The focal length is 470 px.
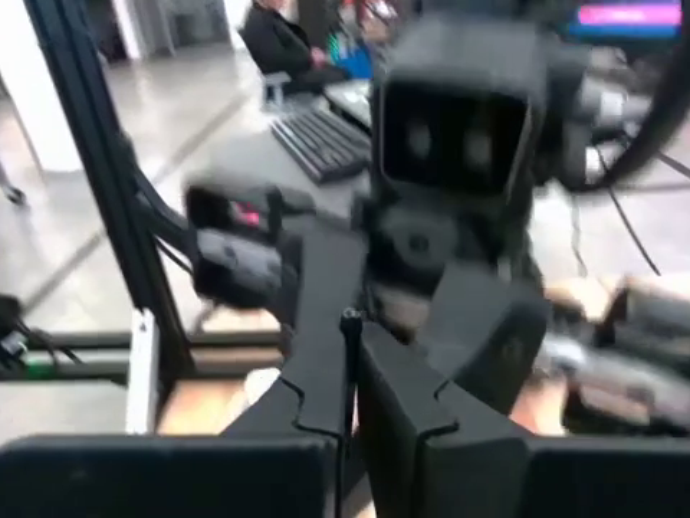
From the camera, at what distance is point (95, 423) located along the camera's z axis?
5.048 feet

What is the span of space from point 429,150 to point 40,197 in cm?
411.0

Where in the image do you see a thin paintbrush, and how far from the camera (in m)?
[351,351], 0.092 m

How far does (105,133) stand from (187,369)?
28.6 cm

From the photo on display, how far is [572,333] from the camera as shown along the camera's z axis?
5.82 inches

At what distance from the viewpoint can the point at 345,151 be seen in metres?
0.919

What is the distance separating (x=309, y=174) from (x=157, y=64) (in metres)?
5.574

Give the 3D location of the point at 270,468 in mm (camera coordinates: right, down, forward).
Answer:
(-5, 15, 34)

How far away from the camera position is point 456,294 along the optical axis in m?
0.134

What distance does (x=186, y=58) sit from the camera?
5631 mm

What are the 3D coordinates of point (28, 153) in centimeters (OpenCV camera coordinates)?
(-319.9, -106.9, 443.5)

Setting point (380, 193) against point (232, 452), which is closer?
point (232, 452)

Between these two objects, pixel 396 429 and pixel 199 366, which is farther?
pixel 199 366

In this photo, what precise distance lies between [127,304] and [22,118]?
2.486 metres

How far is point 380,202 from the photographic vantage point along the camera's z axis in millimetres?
164

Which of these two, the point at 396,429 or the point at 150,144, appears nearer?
the point at 396,429

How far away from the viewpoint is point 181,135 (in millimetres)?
4046

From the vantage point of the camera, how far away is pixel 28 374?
21.83 inches
